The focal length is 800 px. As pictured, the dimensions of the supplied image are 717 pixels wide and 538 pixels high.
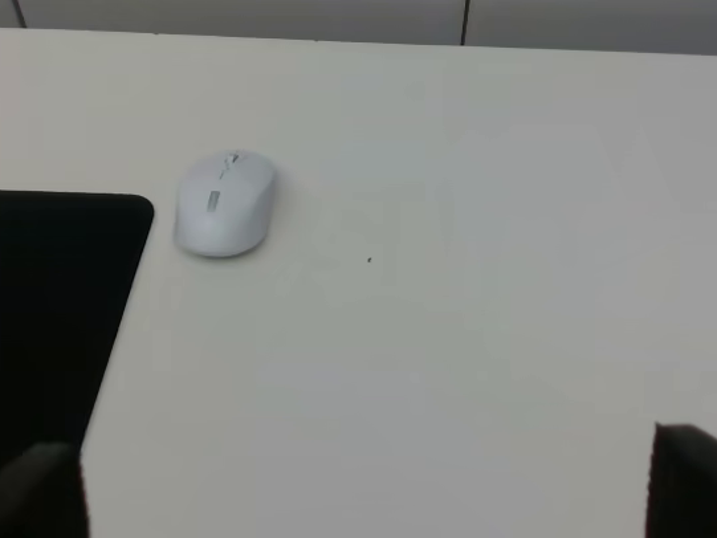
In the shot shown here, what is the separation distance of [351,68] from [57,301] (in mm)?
282

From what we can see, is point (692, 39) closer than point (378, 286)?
No

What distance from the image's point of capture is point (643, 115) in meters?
0.551

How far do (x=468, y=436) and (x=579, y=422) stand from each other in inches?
2.12

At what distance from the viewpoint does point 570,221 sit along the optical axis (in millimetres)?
480

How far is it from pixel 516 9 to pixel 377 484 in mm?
447

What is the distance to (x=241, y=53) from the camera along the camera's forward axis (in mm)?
608

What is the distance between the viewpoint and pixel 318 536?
1.126 ft

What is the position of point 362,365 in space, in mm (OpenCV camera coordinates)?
(2, 49, 406)

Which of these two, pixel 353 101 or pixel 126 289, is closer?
pixel 126 289

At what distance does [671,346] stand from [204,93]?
13.96 inches

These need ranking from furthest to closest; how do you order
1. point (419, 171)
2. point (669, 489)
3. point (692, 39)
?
point (692, 39) > point (419, 171) > point (669, 489)

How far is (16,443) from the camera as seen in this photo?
0.369m

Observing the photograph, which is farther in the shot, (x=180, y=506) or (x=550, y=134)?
(x=550, y=134)

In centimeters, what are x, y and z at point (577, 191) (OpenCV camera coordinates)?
(13.5, -4.8, 50.0)

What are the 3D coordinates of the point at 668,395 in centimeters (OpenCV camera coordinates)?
(15.0, 6.1, 39.5)

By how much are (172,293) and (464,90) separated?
0.263m

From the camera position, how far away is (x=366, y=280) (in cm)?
44.7

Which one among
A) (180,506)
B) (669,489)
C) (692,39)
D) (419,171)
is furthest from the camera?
(692,39)

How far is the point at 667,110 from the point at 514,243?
174 mm

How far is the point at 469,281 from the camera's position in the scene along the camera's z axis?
44.7 centimetres

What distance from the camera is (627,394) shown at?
0.396 metres

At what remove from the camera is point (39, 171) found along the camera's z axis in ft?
1.683
